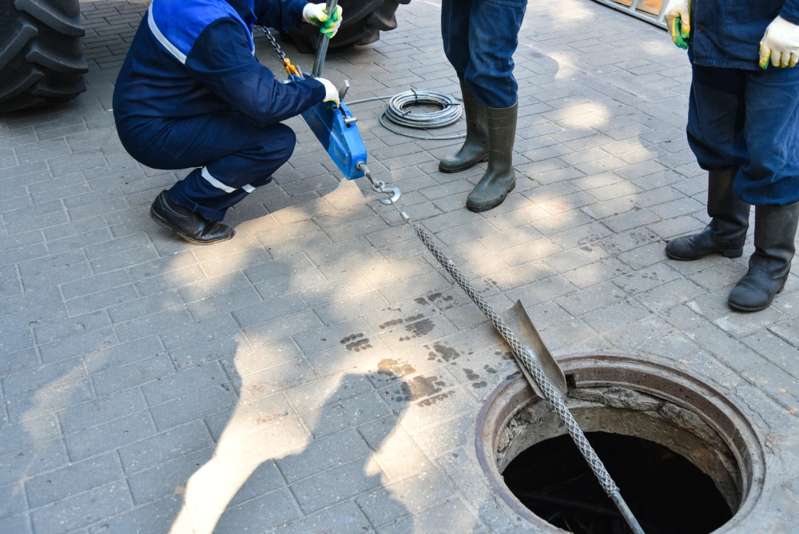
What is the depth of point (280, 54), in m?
3.635
